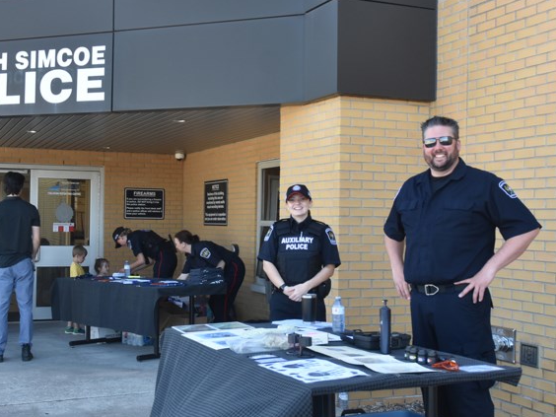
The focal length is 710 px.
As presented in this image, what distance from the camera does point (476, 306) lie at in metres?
3.90

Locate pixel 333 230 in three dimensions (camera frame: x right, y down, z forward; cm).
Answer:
(47, 19, 608)

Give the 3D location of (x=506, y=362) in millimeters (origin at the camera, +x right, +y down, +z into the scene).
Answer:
(1783, 1207, 5667)

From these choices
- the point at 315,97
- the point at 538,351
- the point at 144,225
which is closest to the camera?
the point at 538,351

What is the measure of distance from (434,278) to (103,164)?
8.30m

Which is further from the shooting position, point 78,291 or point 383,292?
point 78,291

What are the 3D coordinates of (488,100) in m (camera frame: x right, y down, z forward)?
(1.70, -0.88, 5.89)

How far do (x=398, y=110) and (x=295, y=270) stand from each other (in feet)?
6.05

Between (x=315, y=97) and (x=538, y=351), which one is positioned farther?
(x=315, y=97)

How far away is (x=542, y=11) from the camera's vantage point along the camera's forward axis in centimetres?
544

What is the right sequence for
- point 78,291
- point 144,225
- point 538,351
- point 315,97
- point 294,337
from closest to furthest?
point 294,337, point 538,351, point 315,97, point 78,291, point 144,225

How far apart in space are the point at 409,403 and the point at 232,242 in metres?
4.67

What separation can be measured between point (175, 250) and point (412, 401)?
490cm

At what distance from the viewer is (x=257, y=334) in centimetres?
414

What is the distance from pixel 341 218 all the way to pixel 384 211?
438 mm

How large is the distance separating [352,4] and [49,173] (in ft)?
21.7

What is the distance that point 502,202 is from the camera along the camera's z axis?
388 centimetres

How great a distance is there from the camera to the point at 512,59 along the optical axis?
569 centimetres

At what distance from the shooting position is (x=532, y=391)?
5427 millimetres

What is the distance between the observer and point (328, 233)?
213 inches

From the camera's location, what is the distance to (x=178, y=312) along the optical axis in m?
9.26

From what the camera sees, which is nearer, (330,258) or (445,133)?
(445,133)

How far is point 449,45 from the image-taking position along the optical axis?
631cm
